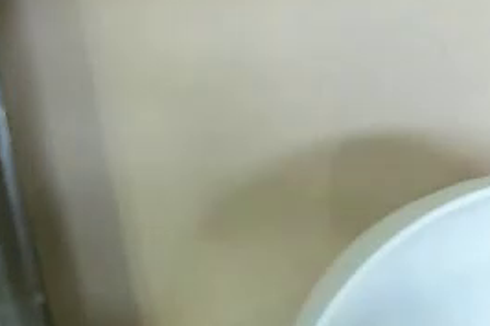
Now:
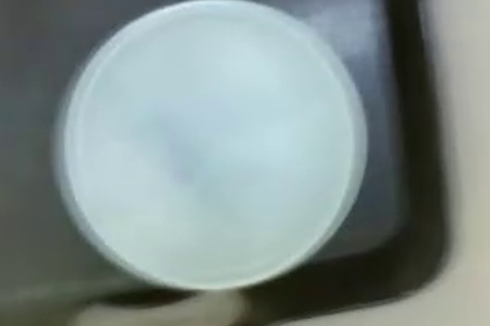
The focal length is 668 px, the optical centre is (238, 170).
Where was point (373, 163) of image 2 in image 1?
out of view
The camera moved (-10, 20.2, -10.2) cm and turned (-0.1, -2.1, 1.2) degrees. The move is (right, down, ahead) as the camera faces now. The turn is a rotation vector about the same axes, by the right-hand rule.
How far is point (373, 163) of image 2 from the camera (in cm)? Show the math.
Match in image 1: out of view, so can't triangulate
Estimated depth ≈ 32.0 cm
